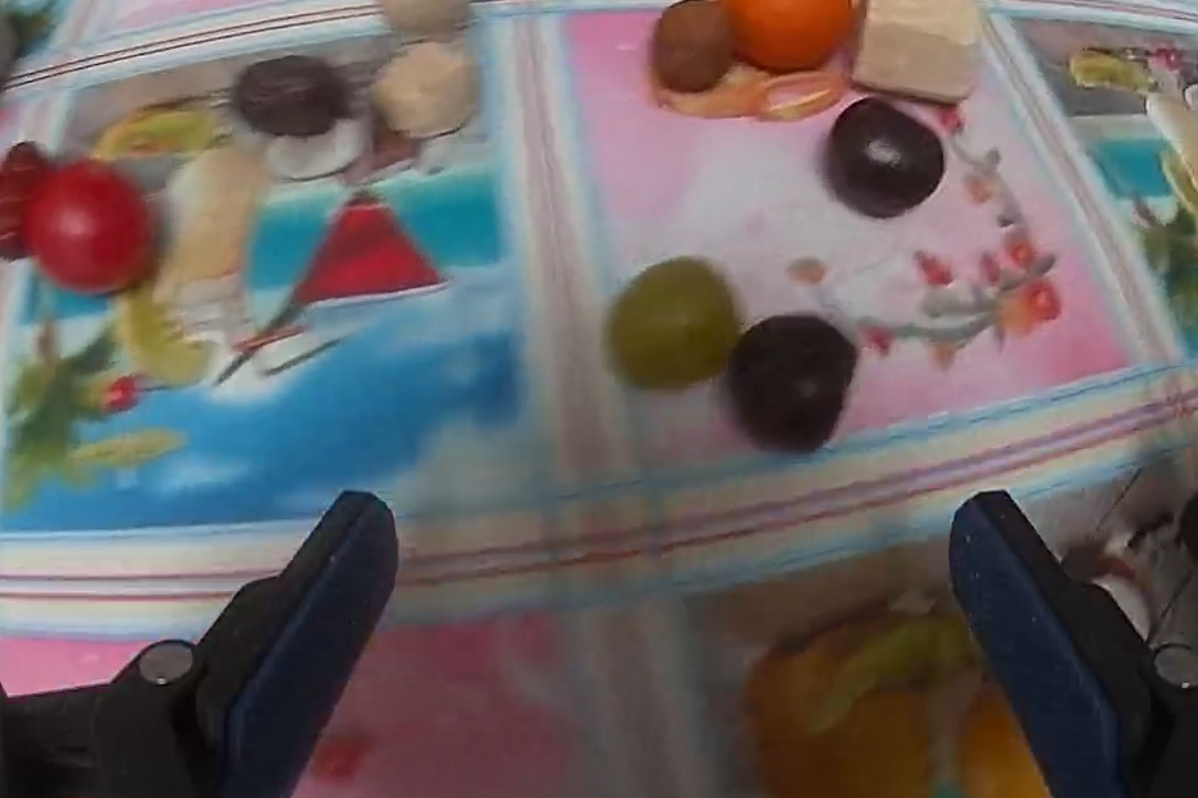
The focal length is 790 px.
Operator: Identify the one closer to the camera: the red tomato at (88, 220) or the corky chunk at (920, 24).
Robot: The red tomato
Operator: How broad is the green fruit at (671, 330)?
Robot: 1.0 inches
